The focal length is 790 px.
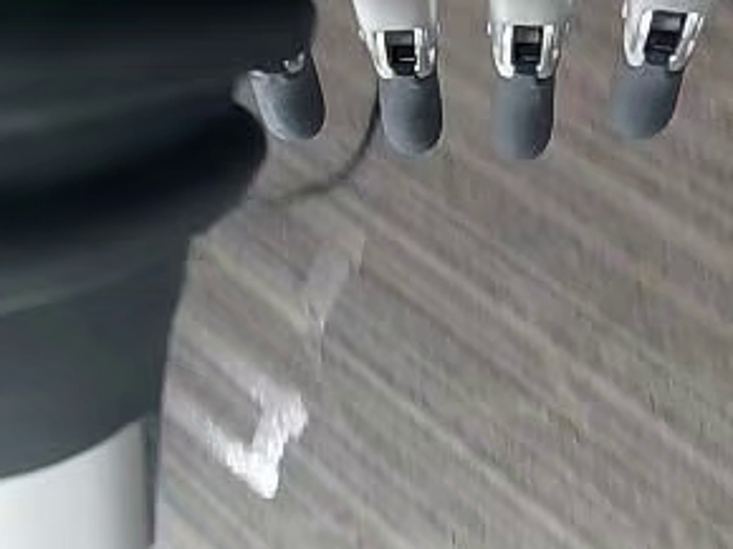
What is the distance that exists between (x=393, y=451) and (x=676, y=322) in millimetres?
358

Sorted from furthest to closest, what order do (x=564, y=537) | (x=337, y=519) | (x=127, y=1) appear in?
1. (x=337, y=519)
2. (x=564, y=537)
3. (x=127, y=1)

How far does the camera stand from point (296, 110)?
0.197m

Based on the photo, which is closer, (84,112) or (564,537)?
(84,112)

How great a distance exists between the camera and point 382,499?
0.896 m

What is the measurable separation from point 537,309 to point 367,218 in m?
0.198

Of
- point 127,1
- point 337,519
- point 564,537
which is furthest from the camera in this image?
point 337,519

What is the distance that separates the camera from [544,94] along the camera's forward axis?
0.592 ft

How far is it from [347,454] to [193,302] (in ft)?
0.883

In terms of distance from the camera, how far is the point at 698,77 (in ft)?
1.853

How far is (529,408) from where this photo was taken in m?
0.740

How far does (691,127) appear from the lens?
57.8 cm

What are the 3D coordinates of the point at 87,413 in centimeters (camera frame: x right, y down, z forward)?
(-2.2, 1.1, 6.7)

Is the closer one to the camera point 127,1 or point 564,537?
point 127,1

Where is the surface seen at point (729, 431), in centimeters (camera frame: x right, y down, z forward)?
(29.3, 12.7, 62.5)

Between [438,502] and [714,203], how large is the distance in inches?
17.13

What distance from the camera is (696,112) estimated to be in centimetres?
57.2

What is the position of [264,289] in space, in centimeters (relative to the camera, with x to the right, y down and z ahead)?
(-11.4, 1.6, 92.0)

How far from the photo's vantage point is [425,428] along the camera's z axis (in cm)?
82.7

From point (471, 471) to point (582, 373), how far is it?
0.584ft

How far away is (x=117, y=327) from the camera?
2.58 inches

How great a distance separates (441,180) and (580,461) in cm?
28.7
